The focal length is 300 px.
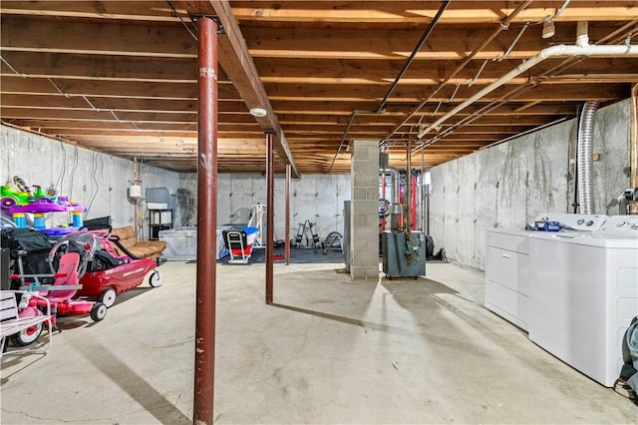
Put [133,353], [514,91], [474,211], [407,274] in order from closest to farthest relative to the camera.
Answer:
[133,353]
[514,91]
[407,274]
[474,211]

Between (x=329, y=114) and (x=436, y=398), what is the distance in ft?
10.8

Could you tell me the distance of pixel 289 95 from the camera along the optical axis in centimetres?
320

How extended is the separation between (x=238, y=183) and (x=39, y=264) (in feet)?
22.7

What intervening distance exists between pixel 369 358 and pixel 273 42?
2571 millimetres

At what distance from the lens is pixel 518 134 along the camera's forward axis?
4.71 metres

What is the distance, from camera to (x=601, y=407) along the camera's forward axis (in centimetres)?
175

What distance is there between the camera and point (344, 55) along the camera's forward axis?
237 centimetres

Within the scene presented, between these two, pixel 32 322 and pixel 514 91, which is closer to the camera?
pixel 32 322

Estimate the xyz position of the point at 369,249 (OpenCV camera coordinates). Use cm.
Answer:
(84, 62, 493)

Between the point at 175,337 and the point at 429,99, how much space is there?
3.43 meters

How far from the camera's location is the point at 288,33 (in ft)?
7.58

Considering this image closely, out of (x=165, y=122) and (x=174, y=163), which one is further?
(x=174, y=163)

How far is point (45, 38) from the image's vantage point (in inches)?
88.7

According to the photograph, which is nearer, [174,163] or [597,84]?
[597,84]

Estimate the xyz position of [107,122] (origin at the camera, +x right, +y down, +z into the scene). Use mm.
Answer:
(-3047, -1298, 4254)

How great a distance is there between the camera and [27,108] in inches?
141

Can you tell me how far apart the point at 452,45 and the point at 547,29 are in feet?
2.00

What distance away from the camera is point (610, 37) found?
2.16m

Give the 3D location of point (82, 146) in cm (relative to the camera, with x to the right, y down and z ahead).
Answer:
(-444, -124, 554)

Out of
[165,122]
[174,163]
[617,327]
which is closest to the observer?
[617,327]

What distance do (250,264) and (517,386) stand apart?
5284mm

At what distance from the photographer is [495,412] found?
5.57ft
